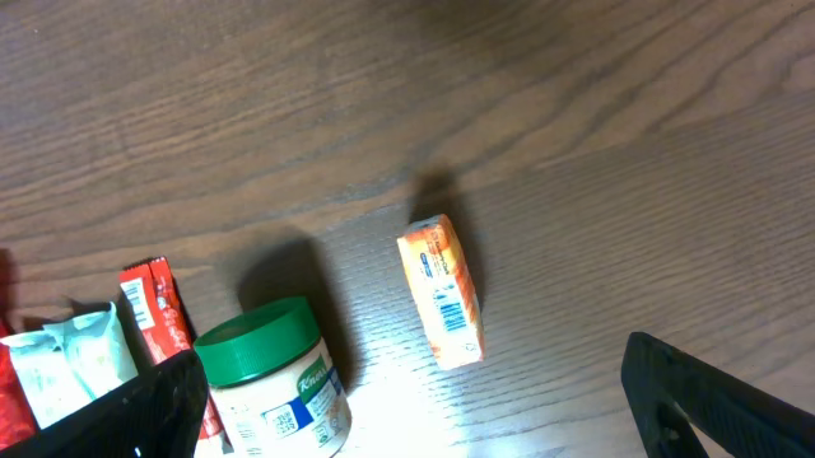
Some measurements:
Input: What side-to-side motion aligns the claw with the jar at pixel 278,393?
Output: left by 6.4 centimeters
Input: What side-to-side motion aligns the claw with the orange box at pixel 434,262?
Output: right by 1.5 centimeters
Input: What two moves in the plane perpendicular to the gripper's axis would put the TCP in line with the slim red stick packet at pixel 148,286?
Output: left by 16.8 centimeters and down by 7.6 centimeters
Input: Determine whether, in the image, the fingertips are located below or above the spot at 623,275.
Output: below
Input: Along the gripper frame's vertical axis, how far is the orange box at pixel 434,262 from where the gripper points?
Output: down by 3.1 centimeters
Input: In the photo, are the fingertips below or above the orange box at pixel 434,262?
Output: below
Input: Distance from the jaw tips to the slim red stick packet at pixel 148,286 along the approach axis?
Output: roughly 15.4 centimeters
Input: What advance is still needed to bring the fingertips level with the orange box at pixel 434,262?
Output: roughly 10.9 centimeters
